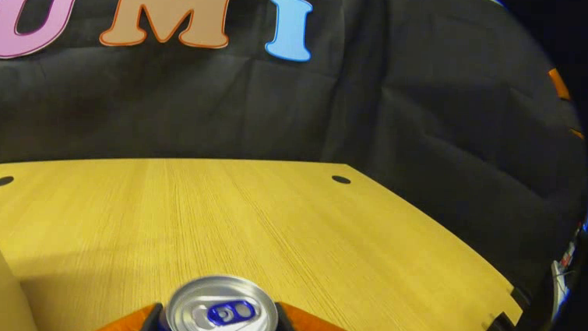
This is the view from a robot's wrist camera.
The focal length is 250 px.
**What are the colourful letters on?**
The colourful letters are on the black covering behind the table.

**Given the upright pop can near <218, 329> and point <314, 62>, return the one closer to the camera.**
The upright pop can near <218, 329>.

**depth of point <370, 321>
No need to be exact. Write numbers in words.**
Two hundred five millimetres.

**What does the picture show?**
A drink can with a blue tab is seen close up at the bottom, between orange gripper parts, with a light wood table and a black covering with colourful letters behind it.

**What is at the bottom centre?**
It is a drink can with a silver top and a blue pull tab.

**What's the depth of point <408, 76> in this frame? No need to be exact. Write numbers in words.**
Seven hundred thirty millimetres.

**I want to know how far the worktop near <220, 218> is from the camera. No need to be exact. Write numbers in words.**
Three hundred forty-two millimetres.

